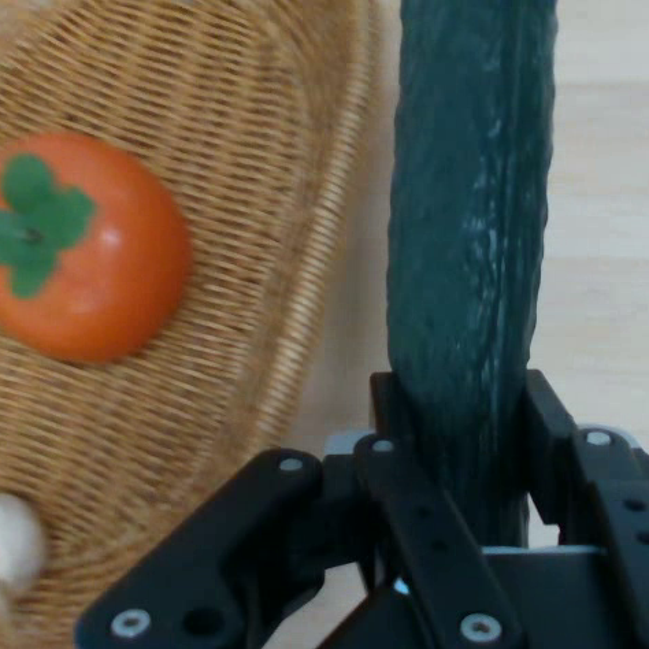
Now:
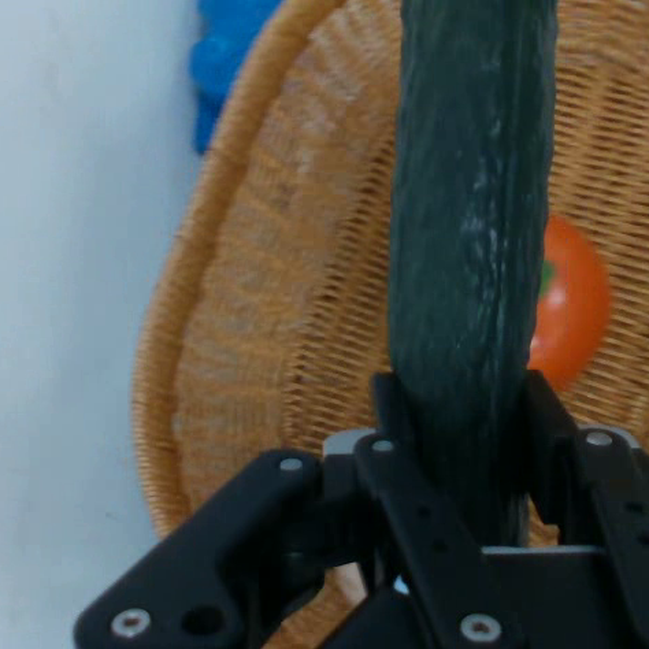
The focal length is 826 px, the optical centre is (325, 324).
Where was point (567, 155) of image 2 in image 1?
[172, 96]
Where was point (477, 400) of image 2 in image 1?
moved
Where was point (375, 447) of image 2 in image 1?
on the gripper
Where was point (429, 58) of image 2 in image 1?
moved
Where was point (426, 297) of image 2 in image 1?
moved
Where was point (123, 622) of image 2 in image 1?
on the gripper
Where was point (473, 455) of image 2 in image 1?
moved
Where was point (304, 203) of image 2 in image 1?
out of view
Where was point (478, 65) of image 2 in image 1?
moved
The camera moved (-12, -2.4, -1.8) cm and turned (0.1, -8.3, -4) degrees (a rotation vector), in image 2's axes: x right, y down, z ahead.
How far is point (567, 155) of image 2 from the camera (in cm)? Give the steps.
Same point in image 1: (172, 96)
Lens distortion: small
With the camera's turn undone = (172, 96) rotated by (-0.1, 8.3, 4) degrees = (309, 95)
Parallax in x = 309 − 567 = -258 px
Pixels from centre = 309 − 325 = -16 px
Depth = (focal length × move right − pixels from centre × move ahead) / parallax = (826 × (-12) − (-16) × (-1.8)) / (-258) = (-9912 − 28.8) / (-258) = -9940.8 / (-258) = 38.5 cm
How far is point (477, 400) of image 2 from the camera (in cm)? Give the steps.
Same point in image 1: it moved, so can't triangulate
Estimated depth ≈ 17.1 cm
